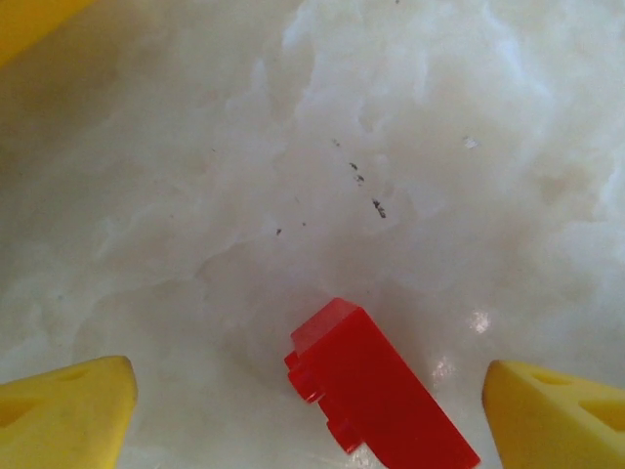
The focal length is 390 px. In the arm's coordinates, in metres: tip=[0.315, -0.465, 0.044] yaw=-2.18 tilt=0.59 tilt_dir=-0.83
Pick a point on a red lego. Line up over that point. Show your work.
Red lego: pixel (344, 365)
Going straight down, the gripper lands at: (309, 377)
Error right in the picture ≈ 0.007 m
Error up in the picture ≈ 0.004 m
Picture right, in the arm's axes = (cos(yaw), sin(yaw)) = (cos(-2.18), sin(-2.18)) = (-0.572, -0.820)
Picture up, in the arm's axes = (-sin(yaw), cos(yaw)) = (0.820, -0.572)
Move = error right · picture right + error up · picture up = 0.007 · (-0.572, -0.820) + 0.004 · (0.820, -0.572) = (-0.001, -0.008) m
New position = tip + move = (0.315, -0.465) + (-0.001, -0.008) = (0.314, -0.473) m
Length of the move = √((-0.001)² + (-0.008)²) = 0.008 m
Lined up before moving (within 0.02 m)? 0.008 < 0.02, so yes
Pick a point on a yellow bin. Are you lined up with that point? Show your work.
Yellow bin: pixel (26, 20)
Going straight down, the gripper lands at: (309, 377)
Error right in the picture ≈ -0.069 m
Error up in the picture ≈ 0.085 m
Picture right, in the arm's axes = (cos(yaw), sin(yaw)) = (cos(-2.18), sin(-2.18)) = (-0.572, -0.820)
Picture up, in the arm's axes = (-sin(yaw), cos(yaw)) = (0.820, -0.572)
Move = error right · picture right + error up · picture up = -0.069 · (-0.572, -0.820) + 0.085 · (0.820, -0.572) = (0.109, 0.008) m
New position = tip + move = (0.315, -0.465) + (0.109, 0.008) = (0.424, -0.457) m
Length of the move = √(0.109² + 0.008²) = 0.109 m
Lined up (within 0.02 m)? 0.109 ≥ 0.02, so no
